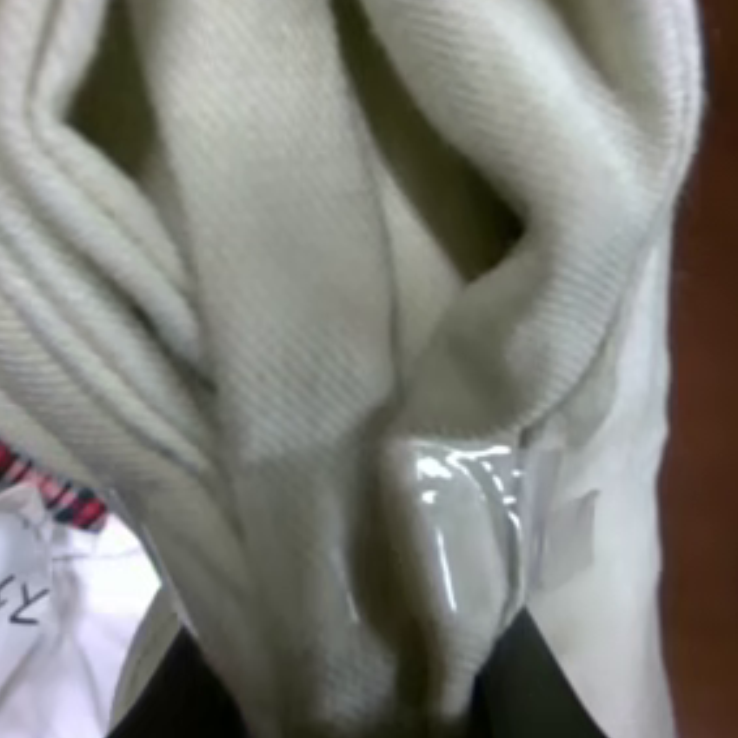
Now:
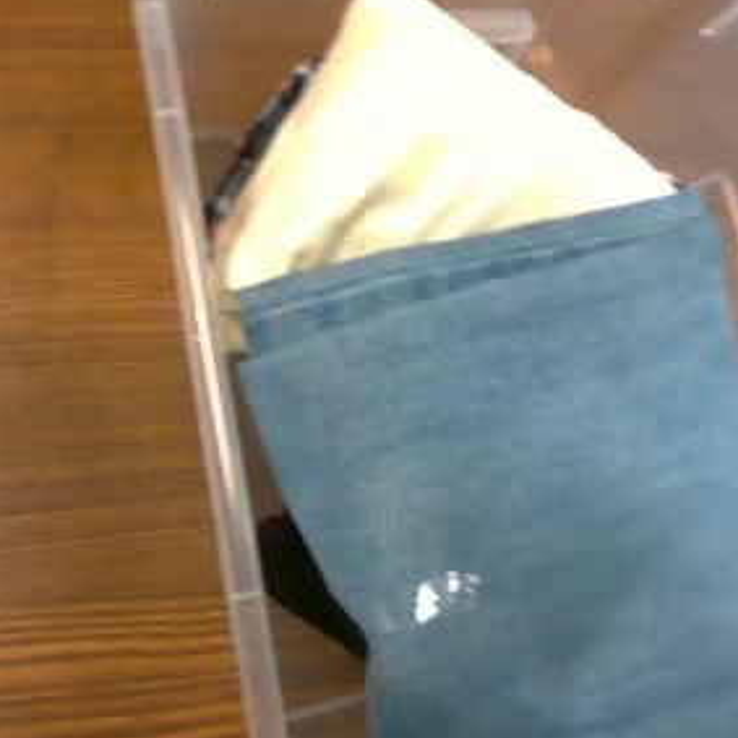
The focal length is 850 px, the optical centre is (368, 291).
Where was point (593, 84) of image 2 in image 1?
hidden
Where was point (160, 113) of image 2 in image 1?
out of view
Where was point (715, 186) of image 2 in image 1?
hidden
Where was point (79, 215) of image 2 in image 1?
out of view
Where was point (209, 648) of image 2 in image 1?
out of view
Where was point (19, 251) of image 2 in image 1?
out of view
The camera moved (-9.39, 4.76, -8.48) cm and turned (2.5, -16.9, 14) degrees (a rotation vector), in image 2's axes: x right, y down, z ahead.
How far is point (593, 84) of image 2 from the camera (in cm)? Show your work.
In image 1: hidden, so can't triangulate
Estimated depth ≈ 47.3 cm
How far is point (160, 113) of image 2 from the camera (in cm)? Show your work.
In image 1: out of view, so can't triangulate
Estimated depth ≈ 29.1 cm
